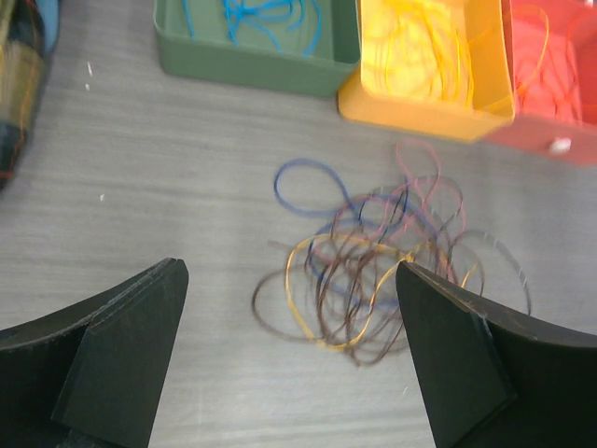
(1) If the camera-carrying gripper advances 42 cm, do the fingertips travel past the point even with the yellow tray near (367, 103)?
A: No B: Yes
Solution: B
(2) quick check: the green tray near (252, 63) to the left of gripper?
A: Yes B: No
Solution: A
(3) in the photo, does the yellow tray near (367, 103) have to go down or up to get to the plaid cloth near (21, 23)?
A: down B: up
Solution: B
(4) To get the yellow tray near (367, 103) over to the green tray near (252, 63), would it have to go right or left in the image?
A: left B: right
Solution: A
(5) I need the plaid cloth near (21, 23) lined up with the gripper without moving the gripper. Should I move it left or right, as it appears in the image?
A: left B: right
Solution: B
